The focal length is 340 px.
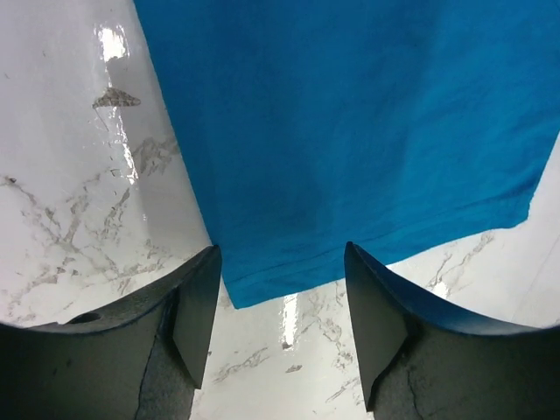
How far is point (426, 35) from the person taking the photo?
0.406 ft

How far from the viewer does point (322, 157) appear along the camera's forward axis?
0.140 metres

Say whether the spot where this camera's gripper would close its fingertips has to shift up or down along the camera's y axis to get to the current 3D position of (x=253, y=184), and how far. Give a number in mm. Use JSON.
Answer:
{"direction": "up", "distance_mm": 30}

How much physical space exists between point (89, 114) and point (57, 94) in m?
0.010

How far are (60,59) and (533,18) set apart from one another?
169 millimetres

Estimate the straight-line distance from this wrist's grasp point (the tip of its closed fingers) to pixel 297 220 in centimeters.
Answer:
1.7

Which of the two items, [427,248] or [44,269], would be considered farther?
[427,248]

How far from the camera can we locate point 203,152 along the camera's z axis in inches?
4.99

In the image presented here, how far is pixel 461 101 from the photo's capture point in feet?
0.462

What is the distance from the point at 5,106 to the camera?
108 mm

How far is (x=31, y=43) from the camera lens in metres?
0.101

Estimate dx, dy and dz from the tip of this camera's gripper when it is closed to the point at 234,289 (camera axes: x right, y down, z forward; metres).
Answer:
(-0.023, 0.020, 0.020)

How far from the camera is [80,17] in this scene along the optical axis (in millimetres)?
101

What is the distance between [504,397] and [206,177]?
0.112 meters

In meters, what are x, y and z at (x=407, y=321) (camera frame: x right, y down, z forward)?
(0.027, 0.024, 0.074)

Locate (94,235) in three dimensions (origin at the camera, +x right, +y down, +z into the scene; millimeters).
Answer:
(-77, 10, 138)

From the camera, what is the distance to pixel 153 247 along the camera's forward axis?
14.7 centimetres

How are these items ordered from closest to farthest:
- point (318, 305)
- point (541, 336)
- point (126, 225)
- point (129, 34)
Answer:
point (541, 336) < point (129, 34) < point (126, 225) < point (318, 305)

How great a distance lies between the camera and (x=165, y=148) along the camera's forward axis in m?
0.127

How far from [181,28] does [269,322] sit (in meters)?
0.147

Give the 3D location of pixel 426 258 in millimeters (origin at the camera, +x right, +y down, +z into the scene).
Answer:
(80, 27, 193)

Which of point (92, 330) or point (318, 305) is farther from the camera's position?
point (318, 305)

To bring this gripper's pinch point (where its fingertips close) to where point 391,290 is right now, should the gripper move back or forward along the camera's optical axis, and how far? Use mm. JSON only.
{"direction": "back", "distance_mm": 56}

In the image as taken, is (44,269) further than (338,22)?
Yes

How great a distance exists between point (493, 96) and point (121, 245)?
0.555ft

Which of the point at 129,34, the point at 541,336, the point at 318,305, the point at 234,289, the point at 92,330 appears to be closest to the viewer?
the point at 541,336

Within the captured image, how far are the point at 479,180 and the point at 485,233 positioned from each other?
0.146ft
